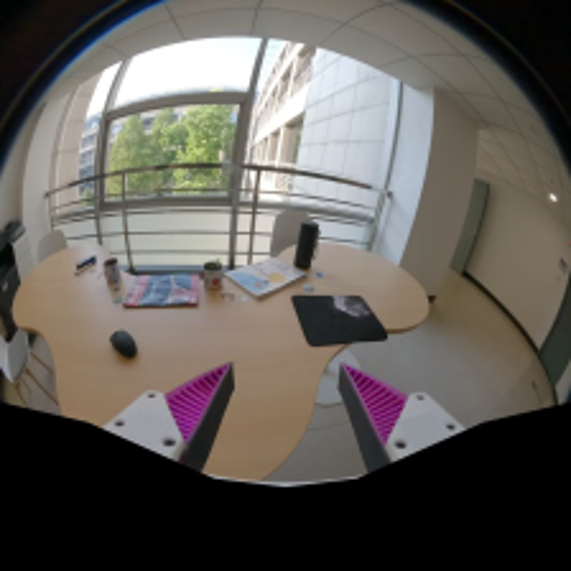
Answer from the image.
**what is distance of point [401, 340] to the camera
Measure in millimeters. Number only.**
1793

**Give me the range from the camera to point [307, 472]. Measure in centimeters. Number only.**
82.2

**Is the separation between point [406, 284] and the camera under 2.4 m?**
yes

